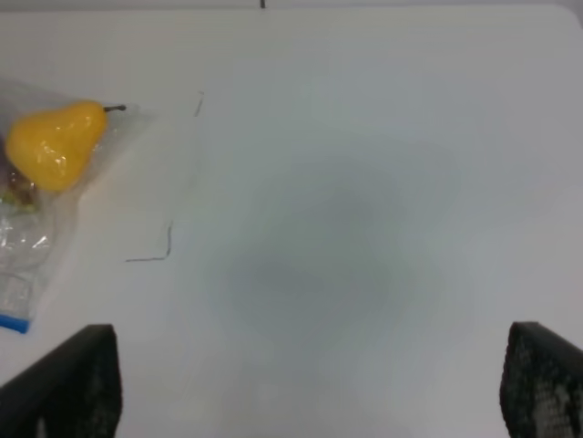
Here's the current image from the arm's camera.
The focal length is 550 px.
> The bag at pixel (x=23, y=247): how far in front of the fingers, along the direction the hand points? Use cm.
34.2 cm
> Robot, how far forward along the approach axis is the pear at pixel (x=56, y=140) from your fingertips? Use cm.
38.6 cm
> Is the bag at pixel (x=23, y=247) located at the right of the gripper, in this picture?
no
